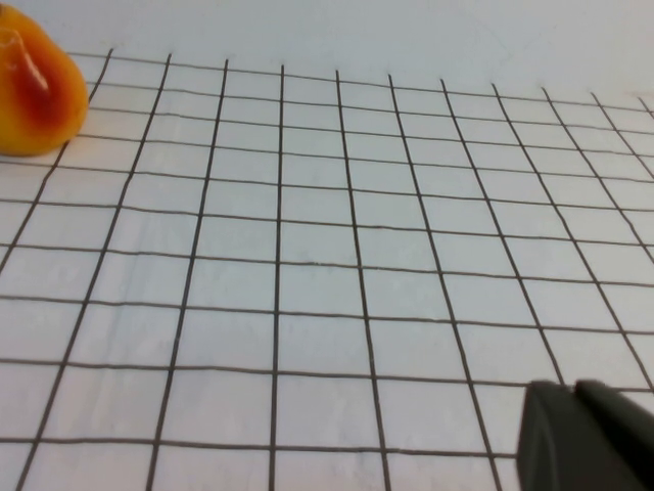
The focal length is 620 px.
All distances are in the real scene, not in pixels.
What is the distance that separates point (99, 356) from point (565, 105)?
1.444ft

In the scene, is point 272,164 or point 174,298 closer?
point 174,298

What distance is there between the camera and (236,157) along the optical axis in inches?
16.83

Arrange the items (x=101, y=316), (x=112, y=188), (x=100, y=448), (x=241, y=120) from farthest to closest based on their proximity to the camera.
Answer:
(x=241, y=120), (x=112, y=188), (x=101, y=316), (x=100, y=448)

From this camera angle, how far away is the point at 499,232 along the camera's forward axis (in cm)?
40.4

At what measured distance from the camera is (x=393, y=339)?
32.5cm

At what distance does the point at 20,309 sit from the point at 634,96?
1.769 feet

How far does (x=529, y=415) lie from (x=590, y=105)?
1.659 ft

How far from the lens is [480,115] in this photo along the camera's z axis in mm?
512

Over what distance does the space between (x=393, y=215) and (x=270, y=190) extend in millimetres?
83

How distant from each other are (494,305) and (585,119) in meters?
0.259

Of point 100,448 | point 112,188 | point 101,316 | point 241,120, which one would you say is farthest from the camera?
point 241,120

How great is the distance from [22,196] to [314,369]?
0.206m

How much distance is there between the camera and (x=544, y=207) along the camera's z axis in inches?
16.92

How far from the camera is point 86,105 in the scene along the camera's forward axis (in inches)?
16.55

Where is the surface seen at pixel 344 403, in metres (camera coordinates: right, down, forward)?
(0.012, 0.072, 0.293)

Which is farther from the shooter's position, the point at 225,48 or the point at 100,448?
the point at 225,48

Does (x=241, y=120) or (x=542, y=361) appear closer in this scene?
(x=542, y=361)

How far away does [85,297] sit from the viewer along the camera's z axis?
320mm

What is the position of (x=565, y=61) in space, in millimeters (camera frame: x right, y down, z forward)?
(217, -168, 548)

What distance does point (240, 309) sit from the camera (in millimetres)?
326

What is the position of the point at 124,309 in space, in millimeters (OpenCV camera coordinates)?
(-99, 29, 317)

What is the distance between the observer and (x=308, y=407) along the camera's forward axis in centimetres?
28.8
